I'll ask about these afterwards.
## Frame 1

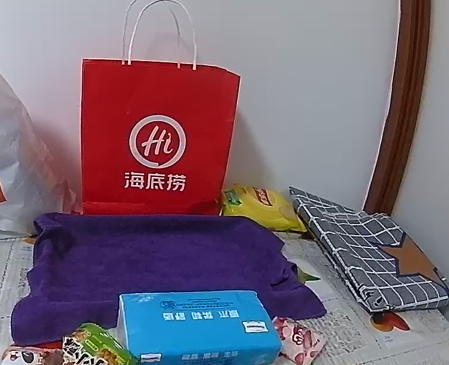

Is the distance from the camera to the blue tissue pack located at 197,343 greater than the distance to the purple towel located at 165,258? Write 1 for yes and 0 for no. 0
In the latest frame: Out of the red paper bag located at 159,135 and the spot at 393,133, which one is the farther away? the spot at 393,133
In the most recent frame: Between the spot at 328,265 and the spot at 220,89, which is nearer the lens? the spot at 220,89
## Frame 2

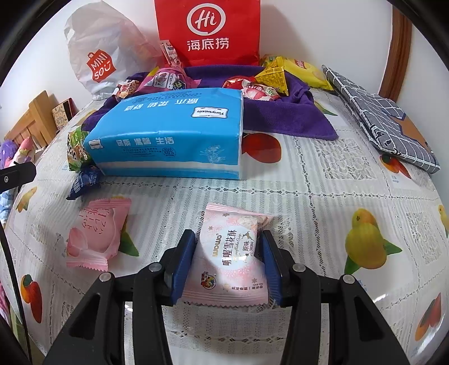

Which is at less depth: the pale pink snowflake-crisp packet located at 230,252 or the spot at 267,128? the pale pink snowflake-crisp packet located at 230,252
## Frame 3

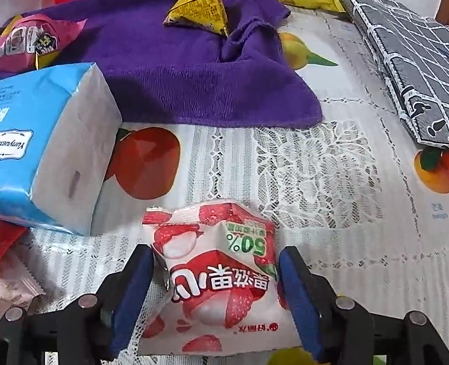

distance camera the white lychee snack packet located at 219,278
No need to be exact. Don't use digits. ninety-one millimetres
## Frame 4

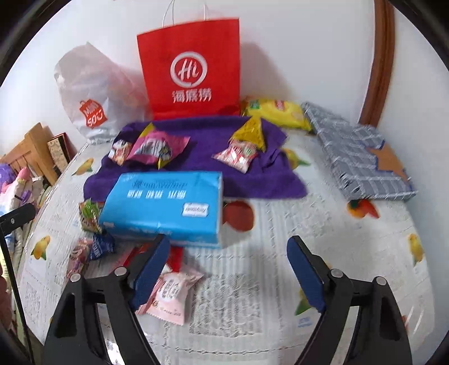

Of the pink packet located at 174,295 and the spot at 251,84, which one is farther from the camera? the spot at 251,84
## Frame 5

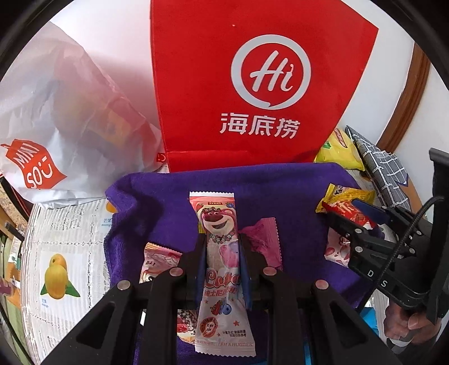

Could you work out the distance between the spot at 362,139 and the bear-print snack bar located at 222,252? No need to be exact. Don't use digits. four hundred ninety-two millimetres
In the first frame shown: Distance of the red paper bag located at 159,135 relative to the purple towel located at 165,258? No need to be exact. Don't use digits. one hundred eighty-three millimetres
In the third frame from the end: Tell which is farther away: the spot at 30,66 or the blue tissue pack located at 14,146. the spot at 30,66
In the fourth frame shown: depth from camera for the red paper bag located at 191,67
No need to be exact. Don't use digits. two hundred ninety-four millimetres
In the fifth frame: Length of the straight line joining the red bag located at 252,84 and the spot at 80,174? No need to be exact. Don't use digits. two hundred one millimetres
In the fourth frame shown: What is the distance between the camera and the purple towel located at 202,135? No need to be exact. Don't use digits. three hundred seventy-eight millimetres
